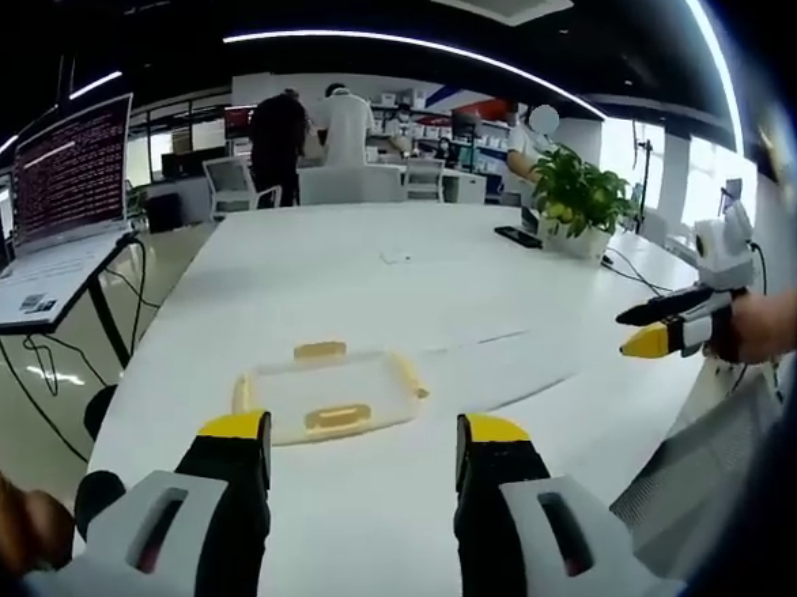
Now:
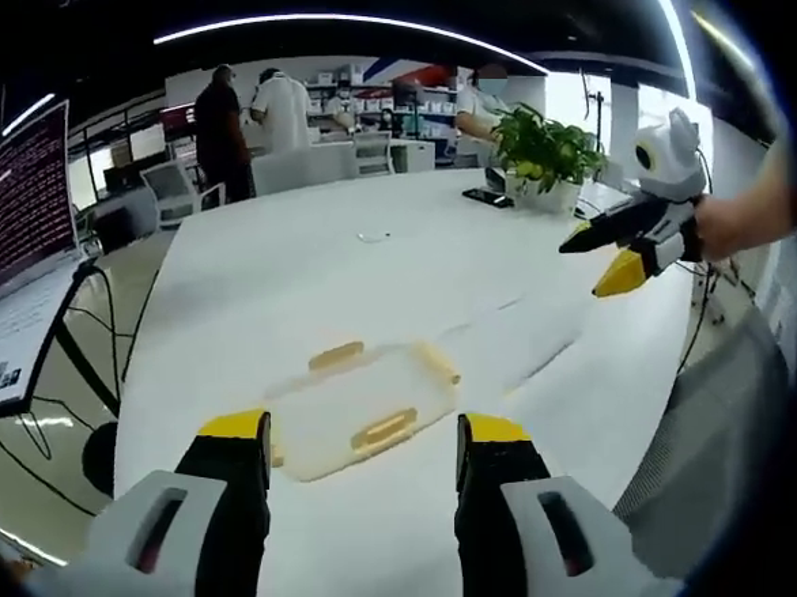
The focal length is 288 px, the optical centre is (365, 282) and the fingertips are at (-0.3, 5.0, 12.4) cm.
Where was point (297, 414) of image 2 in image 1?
[271, 392]
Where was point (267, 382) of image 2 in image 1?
[255, 362]
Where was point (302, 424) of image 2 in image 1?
[272, 401]
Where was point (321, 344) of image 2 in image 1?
[312, 341]
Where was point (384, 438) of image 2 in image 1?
[336, 426]
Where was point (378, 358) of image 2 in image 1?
[355, 361]
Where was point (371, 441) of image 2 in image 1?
[324, 425]
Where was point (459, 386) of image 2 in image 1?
[424, 401]
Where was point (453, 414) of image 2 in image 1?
[413, 421]
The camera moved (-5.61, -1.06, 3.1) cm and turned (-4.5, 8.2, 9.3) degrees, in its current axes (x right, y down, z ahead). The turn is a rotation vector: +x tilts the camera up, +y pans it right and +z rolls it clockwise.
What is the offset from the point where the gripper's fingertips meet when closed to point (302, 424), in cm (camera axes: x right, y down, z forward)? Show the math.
In image 1: (272, 401)
Lens distortion: significant, but it mostly cancels in the depth
With the camera's turn undone = (272, 401) rotated by (4.5, -8.2, -9.3) degrees = (248, 398)
Shift in x = 248 - 302 = -54 px
Pixels from centre = 248 - 365 = -117 px
Depth = (focal length * move right - pixels from centre * move ahead) / shift = (288 * (-5.61) - (-117) * 3.1) / (-54) = (-1615.68 - (-362.7)) / (-54) = -1252.98 / (-54) = 23.2 cm
Right of the camera: about -5.7 cm
Down from the camera: about 12.7 cm
Offset = (right, down, depth) - fingertips = (-5.7, 12.7, 23.2) - (-0.3, 5.0, 12.4) = (-5.4, 7.7, 10.8) cm
Between the fingers? no
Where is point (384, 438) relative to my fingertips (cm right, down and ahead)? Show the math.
In image 1: (336, 426)
Lens distortion: significant, but it mostly cancels in the depth
With the camera's turn undone = (336, 426) rotated by (4.5, -8.2, -9.3) degrees = (317, 407)
Shift in x = 317 - 384 = -67 px
Pixels from centre = 317 - 365 = -48 px
Depth = (focal length * move right - pixels from centre * move ahead) / shift = (288 * (-5.61) - (-48) * 3.1) / (-67) = (-1615.68 - (-148.8)) / (-67) = -1466.88 / (-67) = 21.9 cm
Right of the camera: about 1.6 cm
Down from the camera: about 13.2 cm
Offset = (right, down, depth) - fingertips = (1.6, 13.2, 21.9) - (-0.3, 5.0, 12.4) = (1.9, 8.2, 9.5) cm
Between the fingers? no
